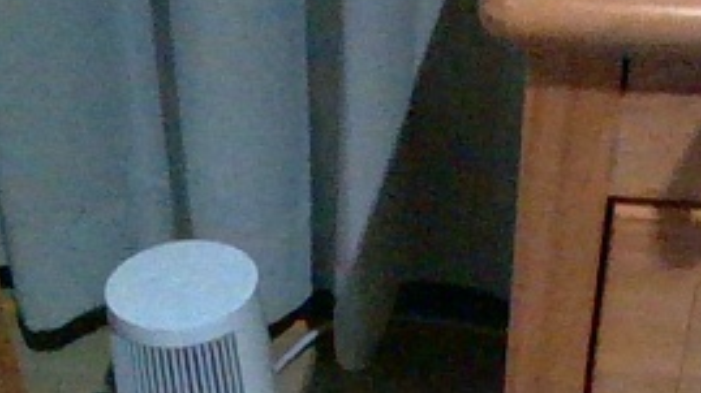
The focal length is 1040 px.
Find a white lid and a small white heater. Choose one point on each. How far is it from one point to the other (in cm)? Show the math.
White lid: at (186, 287), depth ≈ 77.8 cm
Small white heater: at (194, 352), depth ≈ 74.5 cm
Offset across the image ≈ 4.7 cm
Depth offset = 77.8 - 74.5 = 3.3 cm
Total distance = √(offset across the image² + depth offset²) = √(4.7² + 3.3²) = 5.7 cm
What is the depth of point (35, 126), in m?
0.838
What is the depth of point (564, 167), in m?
0.410
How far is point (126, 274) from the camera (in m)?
0.790
